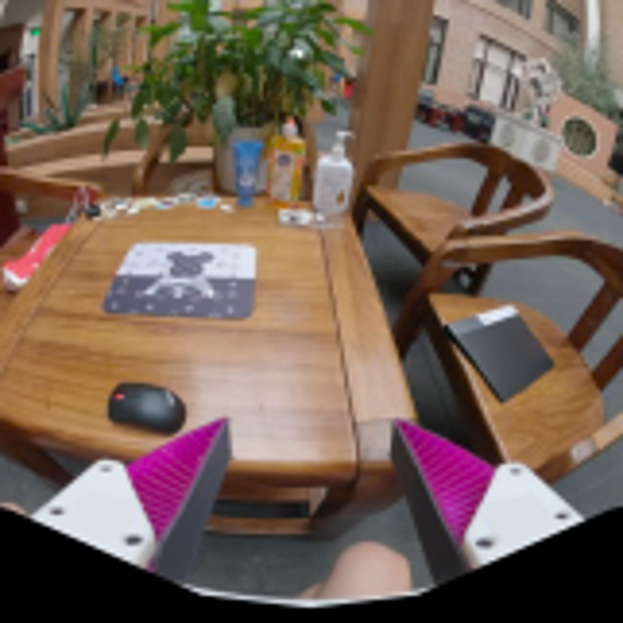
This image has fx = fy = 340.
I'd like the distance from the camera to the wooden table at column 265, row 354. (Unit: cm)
45.7 centimeters.
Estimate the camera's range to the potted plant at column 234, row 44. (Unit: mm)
861 millimeters.
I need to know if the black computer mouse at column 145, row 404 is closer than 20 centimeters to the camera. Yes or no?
No.
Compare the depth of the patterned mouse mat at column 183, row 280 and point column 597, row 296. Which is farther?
Point column 597, row 296.
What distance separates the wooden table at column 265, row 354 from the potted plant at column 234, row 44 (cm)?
106.8 centimeters.
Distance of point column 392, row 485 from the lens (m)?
0.376 meters.
